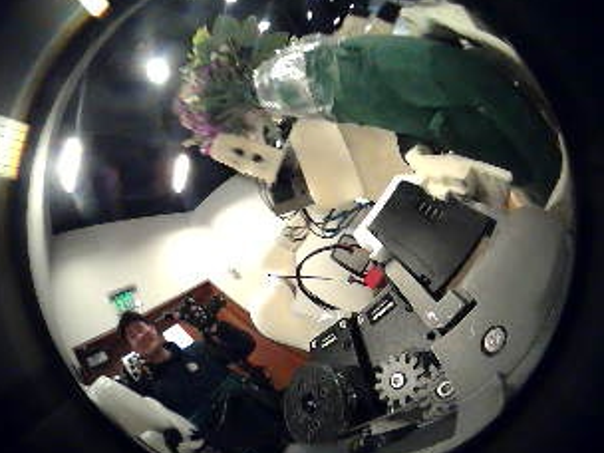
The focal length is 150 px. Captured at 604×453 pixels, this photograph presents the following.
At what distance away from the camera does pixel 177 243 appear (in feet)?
6.021

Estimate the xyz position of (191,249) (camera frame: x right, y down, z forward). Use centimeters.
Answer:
(-158.2, 34.0, 185.3)

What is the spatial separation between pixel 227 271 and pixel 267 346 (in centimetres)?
104.5

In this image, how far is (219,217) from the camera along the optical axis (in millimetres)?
2314

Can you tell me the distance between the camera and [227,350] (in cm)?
45.1

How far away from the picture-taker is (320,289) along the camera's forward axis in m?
2.110

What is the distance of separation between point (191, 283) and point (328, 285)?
1.871 m

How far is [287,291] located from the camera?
1.204 ft

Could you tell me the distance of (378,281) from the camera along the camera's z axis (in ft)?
5.001

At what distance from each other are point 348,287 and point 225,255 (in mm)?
1866

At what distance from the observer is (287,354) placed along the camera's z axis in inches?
44.46

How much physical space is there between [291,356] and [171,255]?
195.8cm

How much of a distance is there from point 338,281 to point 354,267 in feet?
1.446

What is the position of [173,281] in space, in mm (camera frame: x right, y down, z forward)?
(-1588, 695, 1444)

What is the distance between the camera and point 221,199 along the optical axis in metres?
2.537

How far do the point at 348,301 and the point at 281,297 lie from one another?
6.873 feet

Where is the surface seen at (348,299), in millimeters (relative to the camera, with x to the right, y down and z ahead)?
(696, 1090, 2080)

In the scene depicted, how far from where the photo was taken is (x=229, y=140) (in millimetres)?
88
